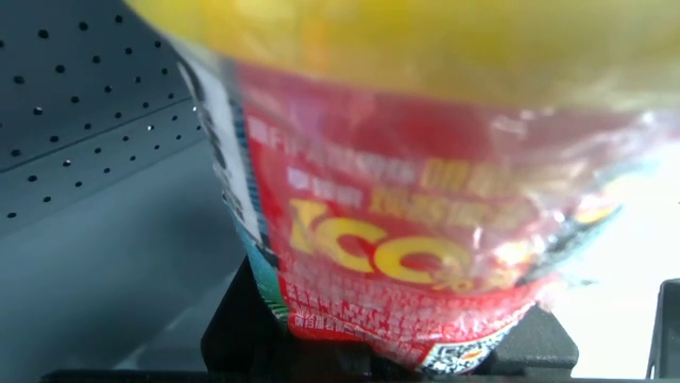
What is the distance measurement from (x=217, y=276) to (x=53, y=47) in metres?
0.199

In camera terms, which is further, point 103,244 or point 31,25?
point 103,244

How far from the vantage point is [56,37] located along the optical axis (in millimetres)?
239

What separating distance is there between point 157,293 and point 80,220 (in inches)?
4.06

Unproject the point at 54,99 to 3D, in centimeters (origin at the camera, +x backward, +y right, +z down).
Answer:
(-25.6, -20.8, -6.7)

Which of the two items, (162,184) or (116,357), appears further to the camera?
(162,184)

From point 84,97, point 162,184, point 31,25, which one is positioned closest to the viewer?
point 31,25

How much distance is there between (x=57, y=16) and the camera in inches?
9.17

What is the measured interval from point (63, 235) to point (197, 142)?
15.6cm

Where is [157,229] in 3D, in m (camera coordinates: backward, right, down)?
(-0.310, -0.160, 0.034)

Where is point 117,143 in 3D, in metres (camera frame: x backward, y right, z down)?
(-0.314, -0.199, -0.043)

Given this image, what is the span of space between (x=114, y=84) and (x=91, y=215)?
0.116 m

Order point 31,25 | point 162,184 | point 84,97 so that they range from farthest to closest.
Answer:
point 162,184, point 84,97, point 31,25

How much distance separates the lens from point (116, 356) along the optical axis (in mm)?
234

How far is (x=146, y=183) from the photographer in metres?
0.343

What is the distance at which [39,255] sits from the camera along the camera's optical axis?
0.272m

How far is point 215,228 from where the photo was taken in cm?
32.2

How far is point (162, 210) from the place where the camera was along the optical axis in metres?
0.324

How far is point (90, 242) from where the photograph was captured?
289mm

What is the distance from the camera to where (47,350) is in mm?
230

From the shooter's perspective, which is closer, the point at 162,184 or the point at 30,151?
the point at 30,151

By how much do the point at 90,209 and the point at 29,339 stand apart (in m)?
0.116

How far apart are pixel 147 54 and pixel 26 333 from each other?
22.5 centimetres
